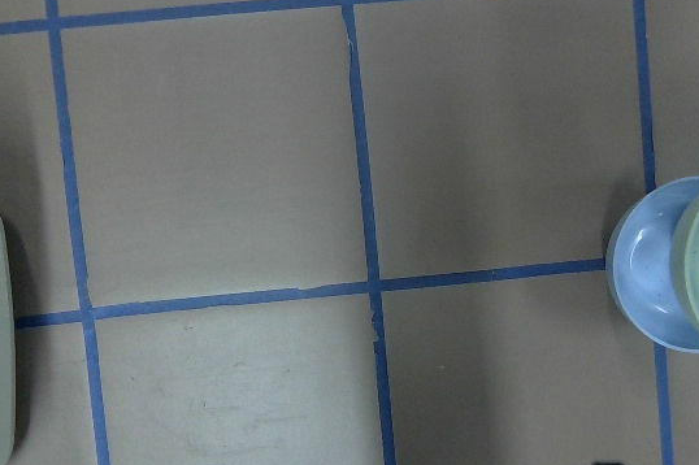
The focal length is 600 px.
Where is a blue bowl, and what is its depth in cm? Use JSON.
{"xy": [639, 274], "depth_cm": 49.6}
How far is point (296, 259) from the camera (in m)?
0.505
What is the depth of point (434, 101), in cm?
50.5
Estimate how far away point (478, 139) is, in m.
0.507
